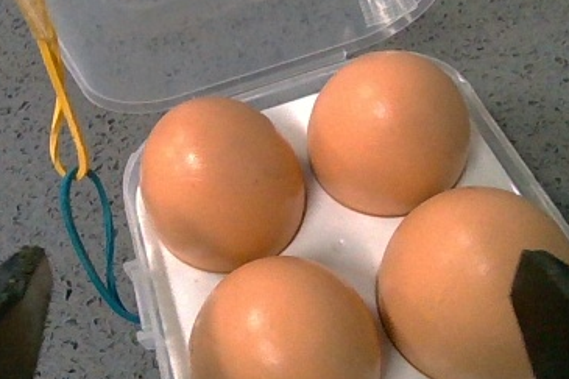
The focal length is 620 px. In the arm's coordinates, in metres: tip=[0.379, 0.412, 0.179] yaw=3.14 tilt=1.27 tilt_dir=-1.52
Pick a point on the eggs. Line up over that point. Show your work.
Eggs: at (278, 269)
Going straight down, the gripper lands at: (279, 323)
Gap right in the picture ~ 0.001 m
Gap up in the picture ~ 0.012 m
Picture right, in the arm's axes = (cos(yaw), sin(yaw)) = (cos(3.14), sin(3.14)) = (-1.000, 0.002)
Picture up, in the arm's axes = (-sin(yaw), cos(yaw)) = (-0.002, -1.000)
Move = gap right * picture right + gap up * picture up = 0.001 * (-1.000, 0.002) + 0.012 * (-0.002, -1.000) = (-0.001, -0.012) m
Goal = tip + move = (0.379, 0.412) + (-0.001, -0.012) = (0.378, 0.400) m
Distance to move = sqrt((-0.001)**2 + (-0.012)**2) = 0.012 m
Already lined up (within 0.02 m)? 0.012 < 0.02, so yes
